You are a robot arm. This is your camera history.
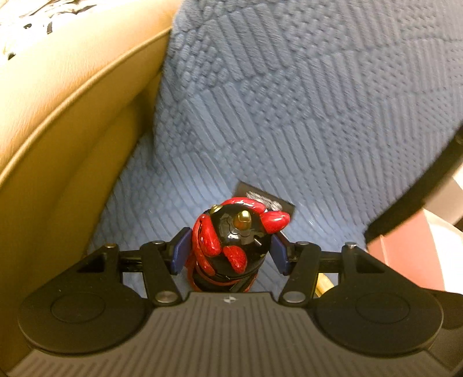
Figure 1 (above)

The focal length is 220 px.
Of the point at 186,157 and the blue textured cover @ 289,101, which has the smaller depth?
the blue textured cover @ 289,101
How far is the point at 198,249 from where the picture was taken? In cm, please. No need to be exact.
about 13 centimetres
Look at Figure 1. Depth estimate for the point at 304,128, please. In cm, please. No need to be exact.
about 22 centimetres
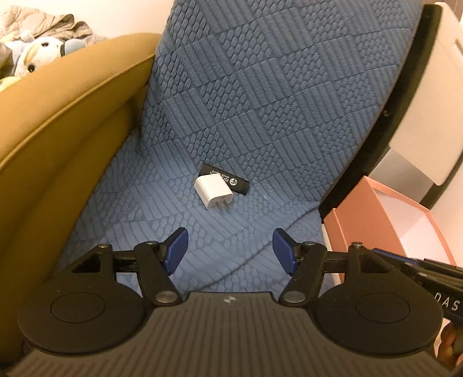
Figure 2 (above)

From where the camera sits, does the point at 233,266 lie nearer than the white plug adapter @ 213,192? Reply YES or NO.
YES
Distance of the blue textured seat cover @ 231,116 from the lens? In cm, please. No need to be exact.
about 32 centimetres
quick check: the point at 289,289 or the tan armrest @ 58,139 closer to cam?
the point at 289,289
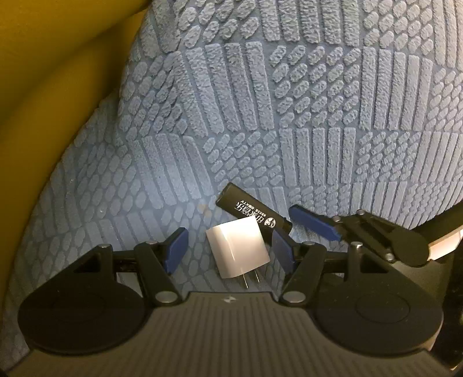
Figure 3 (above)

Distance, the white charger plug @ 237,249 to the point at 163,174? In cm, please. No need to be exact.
about 9 centimetres
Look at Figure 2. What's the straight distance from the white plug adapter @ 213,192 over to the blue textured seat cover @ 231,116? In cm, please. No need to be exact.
about 12 centimetres
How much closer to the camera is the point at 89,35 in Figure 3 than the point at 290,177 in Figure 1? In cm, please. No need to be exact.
19 centimetres
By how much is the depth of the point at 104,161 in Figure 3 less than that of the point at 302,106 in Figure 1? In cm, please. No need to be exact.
5 centimetres
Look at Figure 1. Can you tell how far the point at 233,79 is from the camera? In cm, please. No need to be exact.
about 19 centimetres
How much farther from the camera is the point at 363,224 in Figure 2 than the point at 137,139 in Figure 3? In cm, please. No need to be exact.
14 centimetres
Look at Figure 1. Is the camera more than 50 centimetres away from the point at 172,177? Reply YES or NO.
NO
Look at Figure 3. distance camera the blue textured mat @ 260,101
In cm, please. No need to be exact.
about 14 centimetres
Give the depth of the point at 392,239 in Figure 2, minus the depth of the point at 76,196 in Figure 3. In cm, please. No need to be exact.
10 centimetres
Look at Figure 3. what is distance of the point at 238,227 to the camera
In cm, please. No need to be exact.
about 17 centimetres
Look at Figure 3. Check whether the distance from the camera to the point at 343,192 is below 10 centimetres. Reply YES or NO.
NO
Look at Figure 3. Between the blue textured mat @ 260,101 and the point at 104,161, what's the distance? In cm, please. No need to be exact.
about 13 centimetres
